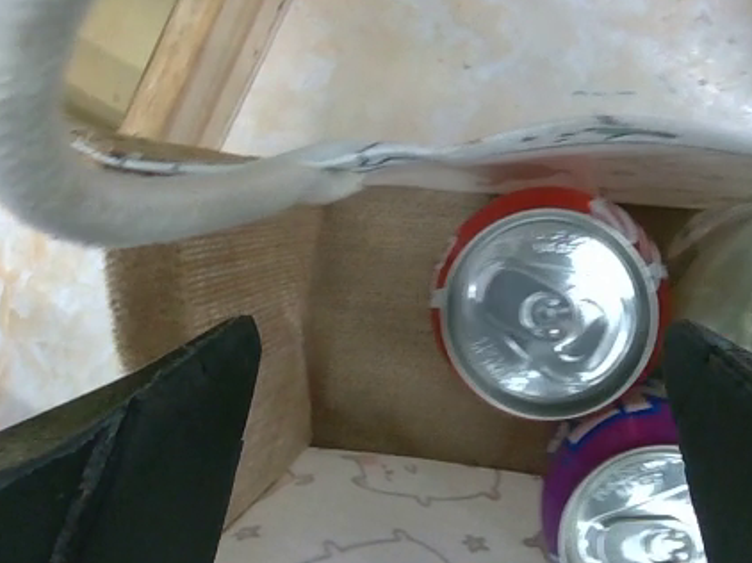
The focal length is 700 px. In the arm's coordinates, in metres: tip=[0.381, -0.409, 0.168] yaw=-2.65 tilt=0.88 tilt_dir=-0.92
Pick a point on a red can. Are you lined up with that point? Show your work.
Red can: pixel (547, 291)
Where the gripper would land if lowered vertically: (484, 322)
Error right in the image ≈ 0.017 m
Error up in the image ≈ 0.008 m
Image right, in the arm's axes = (cos(yaw), sin(yaw)) = (cos(-2.65), sin(-2.65)) = (-0.882, -0.472)
Image up, in the arm's axes = (-sin(yaw), cos(yaw)) = (0.472, -0.882)
Move = error right × image right + error up × image up = 0.017 × (-0.882, -0.472) + 0.008 × (0.472, -0.882) = (-0.011, -0.015) m
New position = tip + move = (0.381, -0.409) + (-0.011, -0.015) = (0.370, -0.424) m
Distance to move = √((-0.011)² + (-0.015)²) = 0.019 m
Lined up (within 0.02 m)? 0.019 < 0.02, so yes
